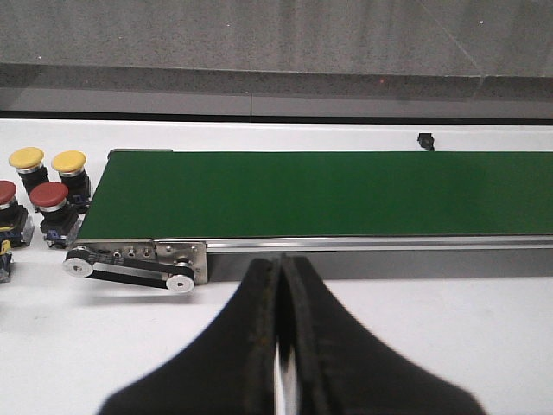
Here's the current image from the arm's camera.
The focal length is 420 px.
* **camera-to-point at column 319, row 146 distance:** 68.1 cm.
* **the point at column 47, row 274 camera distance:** 47.1 cm.
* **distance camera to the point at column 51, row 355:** 40.3 cm.
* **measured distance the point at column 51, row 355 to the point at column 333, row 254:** 31.3 cm.
